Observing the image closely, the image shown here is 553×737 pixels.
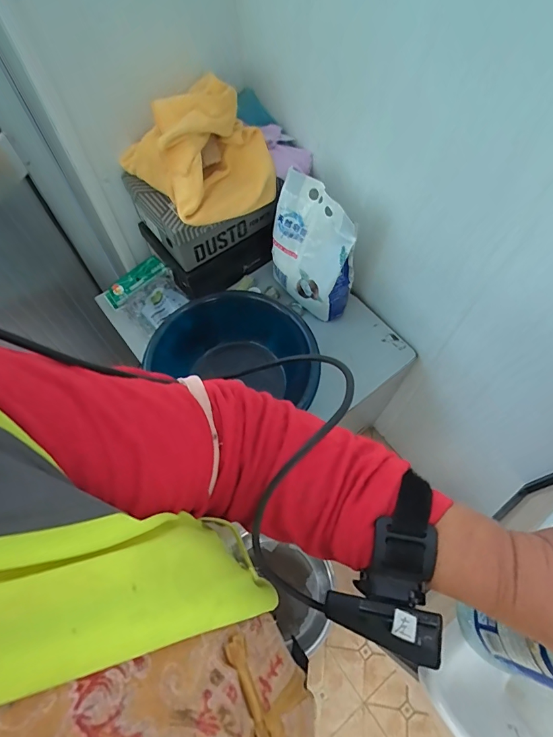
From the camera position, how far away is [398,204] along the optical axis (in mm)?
743

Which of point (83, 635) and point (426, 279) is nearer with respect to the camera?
point (83, 635)

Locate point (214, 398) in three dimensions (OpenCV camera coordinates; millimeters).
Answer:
(-40, 19, 258)

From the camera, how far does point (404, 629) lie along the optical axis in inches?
9.38

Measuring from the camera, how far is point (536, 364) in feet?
2.211

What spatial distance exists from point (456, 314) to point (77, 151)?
0.818 m

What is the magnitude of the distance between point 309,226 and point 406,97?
0.876ft

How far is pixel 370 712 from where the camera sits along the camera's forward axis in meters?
1.014

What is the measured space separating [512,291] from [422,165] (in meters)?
0.255

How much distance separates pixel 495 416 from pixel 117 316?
87.1 centimetres

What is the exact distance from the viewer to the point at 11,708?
0.116 meters

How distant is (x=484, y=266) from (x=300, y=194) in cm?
37.6

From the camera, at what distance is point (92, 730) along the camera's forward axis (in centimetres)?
13.1

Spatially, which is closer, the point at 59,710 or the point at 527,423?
the point at 59,710

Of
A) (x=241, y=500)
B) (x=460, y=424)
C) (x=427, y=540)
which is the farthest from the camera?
(x=460, y=424)

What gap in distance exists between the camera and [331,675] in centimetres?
105.3

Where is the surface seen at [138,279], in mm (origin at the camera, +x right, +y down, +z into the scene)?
(-321, -206, 927)

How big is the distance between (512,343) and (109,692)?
0.734 m

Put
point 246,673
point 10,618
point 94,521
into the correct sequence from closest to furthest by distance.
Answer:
point 10,618, point 94,521, point 246,673

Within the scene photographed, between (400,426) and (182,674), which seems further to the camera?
(400,426)

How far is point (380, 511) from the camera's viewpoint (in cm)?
24.2

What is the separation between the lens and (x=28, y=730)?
118mm

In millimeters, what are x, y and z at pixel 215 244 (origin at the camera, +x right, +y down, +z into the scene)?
(-133, -270, 867)
